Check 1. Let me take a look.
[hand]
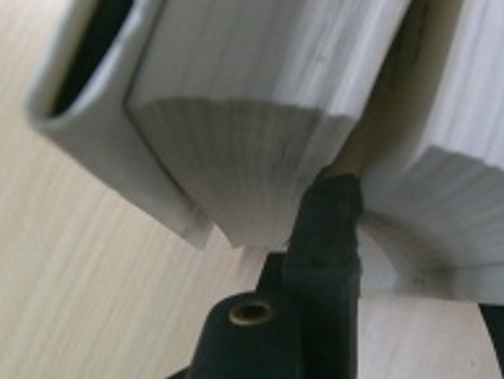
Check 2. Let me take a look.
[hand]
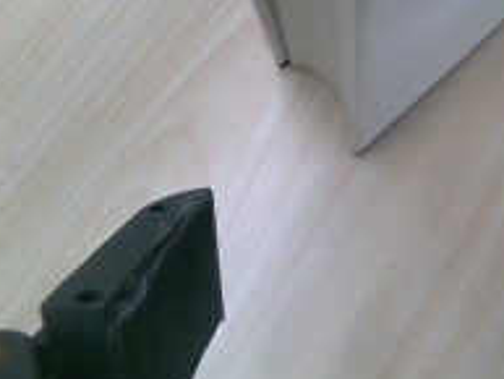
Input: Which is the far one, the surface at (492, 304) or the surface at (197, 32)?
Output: The surface at (197, 32), I'd say.
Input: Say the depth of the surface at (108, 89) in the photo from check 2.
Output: That's 22.8 centimeters.
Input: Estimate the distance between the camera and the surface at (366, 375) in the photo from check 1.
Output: It's 22.6 centimeters away.
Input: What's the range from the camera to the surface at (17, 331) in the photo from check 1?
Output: 31.0 centimeters or so.
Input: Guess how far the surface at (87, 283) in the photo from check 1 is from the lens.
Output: About 29.8 centimeters.
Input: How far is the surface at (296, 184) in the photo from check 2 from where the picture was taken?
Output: I'd say 20.5 centimeters.
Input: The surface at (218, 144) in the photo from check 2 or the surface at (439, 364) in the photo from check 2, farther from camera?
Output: I think the surface at (218, 144) in the photo from check 2.
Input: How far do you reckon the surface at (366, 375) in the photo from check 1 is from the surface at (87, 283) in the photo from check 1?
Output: It's about 14.7 centimeters.
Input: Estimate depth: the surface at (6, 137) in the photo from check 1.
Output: Around 34.9 centimeters.
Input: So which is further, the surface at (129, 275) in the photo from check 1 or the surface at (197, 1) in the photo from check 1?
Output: The surface at (129, 275) in the photo from check 1 is further.
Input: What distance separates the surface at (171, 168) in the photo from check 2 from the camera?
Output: The surface at (171, 168) in the photo from check 2 sits about 21.7 centimeters away.
